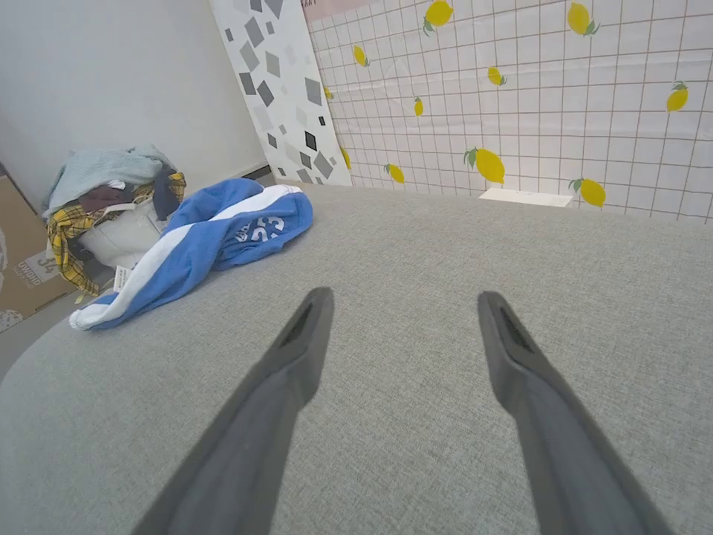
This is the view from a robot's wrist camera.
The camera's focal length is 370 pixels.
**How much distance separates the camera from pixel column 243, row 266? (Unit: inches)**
Approximately 16.7 in.

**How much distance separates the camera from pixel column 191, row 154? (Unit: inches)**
Approximately 74.2 in.

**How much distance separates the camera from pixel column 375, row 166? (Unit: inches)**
Approximately 48.4 in.

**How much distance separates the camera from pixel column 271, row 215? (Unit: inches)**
Approximately 17.2 in.

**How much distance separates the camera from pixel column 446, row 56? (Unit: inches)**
Approximately 33.5 in.

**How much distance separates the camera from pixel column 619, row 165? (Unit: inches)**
Approximately 27.8 in.

